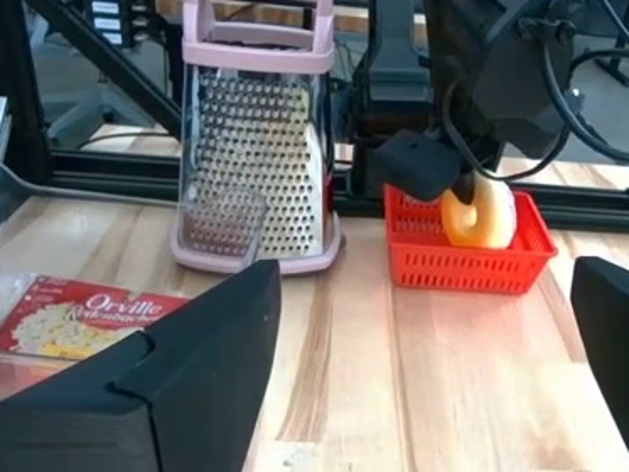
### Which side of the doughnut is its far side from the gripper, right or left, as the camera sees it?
right

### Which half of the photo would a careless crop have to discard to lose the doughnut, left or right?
right

